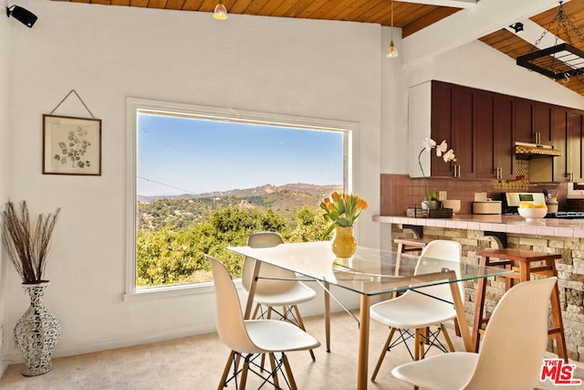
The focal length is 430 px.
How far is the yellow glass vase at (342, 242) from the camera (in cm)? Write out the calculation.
Endpoints: (344, 227), (344, 258)
True size ≈ 20.3 cm
Apparent size = 258 − 227 = 31 px
Distance = focal length × true size ÷ apparent size = 430 × 20.3 ÷ 31 = 281.6 cm
